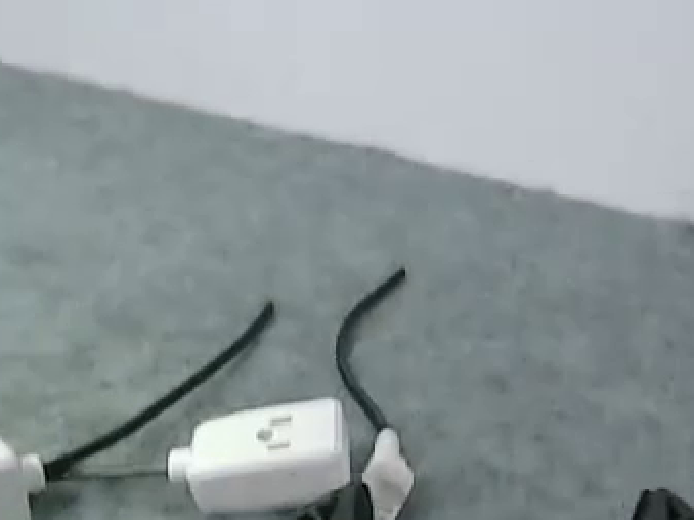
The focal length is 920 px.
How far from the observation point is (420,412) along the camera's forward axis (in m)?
0.334

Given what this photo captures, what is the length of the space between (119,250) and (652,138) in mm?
264

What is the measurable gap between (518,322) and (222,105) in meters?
0.306

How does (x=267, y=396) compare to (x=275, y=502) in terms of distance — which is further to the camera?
(x=267, y=396)

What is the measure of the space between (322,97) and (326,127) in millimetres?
19

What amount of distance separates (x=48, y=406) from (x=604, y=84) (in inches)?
11.67

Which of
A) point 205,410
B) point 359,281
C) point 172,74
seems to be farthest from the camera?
point 172,74

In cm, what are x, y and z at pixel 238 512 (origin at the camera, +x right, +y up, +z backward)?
(-3.4, -8.0, -29.5)

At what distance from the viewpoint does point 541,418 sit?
327 mm

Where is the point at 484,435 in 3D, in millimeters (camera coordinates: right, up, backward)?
(48, -62, -320)

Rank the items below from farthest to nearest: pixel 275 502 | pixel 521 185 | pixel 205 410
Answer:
pixel 521 185, pixel 205 410, pixel 275 502

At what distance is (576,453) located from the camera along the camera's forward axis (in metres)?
0.310

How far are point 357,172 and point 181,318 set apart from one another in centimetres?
16.3

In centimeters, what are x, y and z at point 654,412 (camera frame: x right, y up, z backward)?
(11.3, -5.6, -32.8)

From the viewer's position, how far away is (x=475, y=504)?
29.1 cm

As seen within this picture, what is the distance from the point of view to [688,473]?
29.8 cm

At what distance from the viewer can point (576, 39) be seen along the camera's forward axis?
45.6 cm

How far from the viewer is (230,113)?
617 mm

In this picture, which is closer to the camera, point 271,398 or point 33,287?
point 271,398

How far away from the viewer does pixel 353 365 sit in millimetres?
361

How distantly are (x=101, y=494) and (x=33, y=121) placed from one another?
1.126 feet

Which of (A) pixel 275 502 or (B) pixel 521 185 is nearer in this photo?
(A) pixel 275 502

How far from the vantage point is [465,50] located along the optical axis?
0.496 metres
